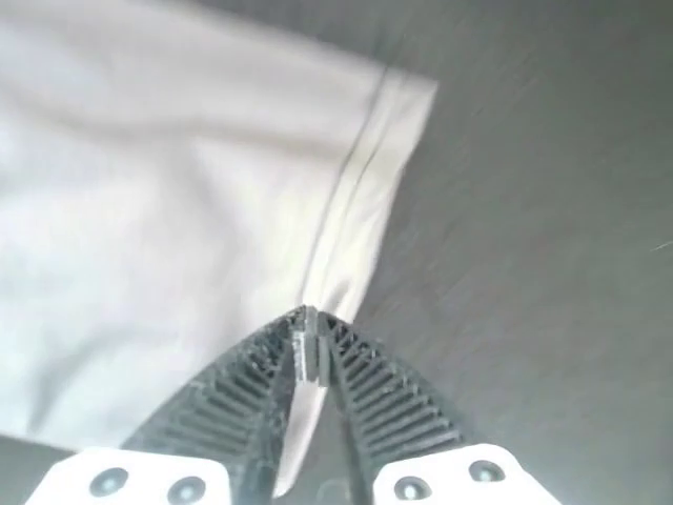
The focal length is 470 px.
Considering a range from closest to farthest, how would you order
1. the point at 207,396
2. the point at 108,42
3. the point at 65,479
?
the point at 65,479 → the point at 207,396 → the point at 108,42

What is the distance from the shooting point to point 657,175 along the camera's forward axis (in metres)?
0.19

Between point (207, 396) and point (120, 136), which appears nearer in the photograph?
point (207, 396)

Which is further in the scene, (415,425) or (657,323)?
(657,323)

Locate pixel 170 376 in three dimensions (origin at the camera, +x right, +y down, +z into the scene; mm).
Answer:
(-68, 46, 179)

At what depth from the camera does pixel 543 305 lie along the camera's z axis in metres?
0.20

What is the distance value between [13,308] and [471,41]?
19.8 centimetres

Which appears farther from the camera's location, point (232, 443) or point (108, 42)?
point (108, 42)

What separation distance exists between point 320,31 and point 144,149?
8.0 cm

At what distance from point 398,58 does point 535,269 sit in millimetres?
100

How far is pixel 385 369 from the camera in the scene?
0.11 metres

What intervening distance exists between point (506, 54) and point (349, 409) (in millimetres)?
153

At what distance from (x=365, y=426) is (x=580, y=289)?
0.14m

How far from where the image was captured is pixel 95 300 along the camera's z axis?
177 millimetres

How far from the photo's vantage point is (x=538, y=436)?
202mm

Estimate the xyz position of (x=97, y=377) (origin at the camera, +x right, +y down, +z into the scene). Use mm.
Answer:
(-95, 47, 179)

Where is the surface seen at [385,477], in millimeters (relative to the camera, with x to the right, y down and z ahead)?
(5, 35, 75)

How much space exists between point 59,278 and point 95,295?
1.4 cm

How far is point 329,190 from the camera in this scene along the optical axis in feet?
0.59

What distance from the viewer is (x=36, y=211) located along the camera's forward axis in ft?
0.56

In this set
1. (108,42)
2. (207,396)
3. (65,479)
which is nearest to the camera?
(65,479)

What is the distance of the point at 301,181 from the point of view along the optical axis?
0.589 ft

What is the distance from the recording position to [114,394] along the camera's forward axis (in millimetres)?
179
